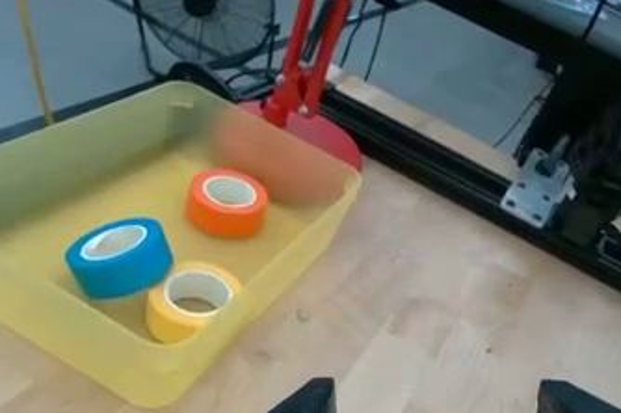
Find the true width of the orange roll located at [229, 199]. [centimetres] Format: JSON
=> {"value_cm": 6.2}
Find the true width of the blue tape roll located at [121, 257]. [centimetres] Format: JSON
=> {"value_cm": 5.8}
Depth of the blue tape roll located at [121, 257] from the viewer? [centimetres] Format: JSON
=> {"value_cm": 36.6}
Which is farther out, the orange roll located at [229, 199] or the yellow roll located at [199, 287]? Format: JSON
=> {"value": "orange roll"}
